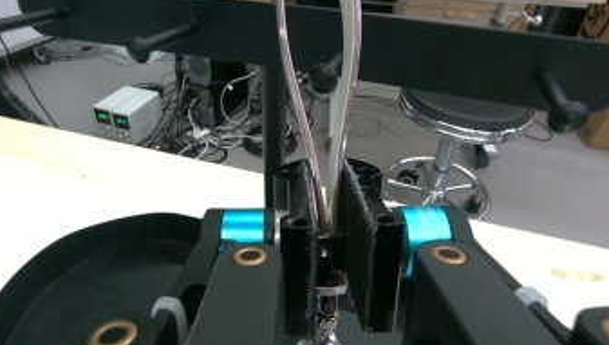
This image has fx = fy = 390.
For this image, determine the depth of the peg rack at x=443, y=49. 143mm.
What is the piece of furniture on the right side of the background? A round stool with a black seat
Say whether the spot at x=568, y=270 sits closer to the lens than the spot at x=454, y=194 does. (Y/N) Y
Looking at this photo, what's the depth of the spot at x=577, y=228? The camera is 1369mm from the spot at x=577, y=228.
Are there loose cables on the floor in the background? Yes, a tangle of them.
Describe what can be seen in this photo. A black gripper with bright blue bands on both sides holds two thin, shiny strands between its jaws over a pale tabletop. Behind it is a black bar with pegs sticking out. Further back, a grey floor has a round stool, a tangle of cables and some electronic equipment.
Depth order question: does the spot at x=434, y=27 come after the spot at x=394, y=280 going away from the camera? (Y/N) Y
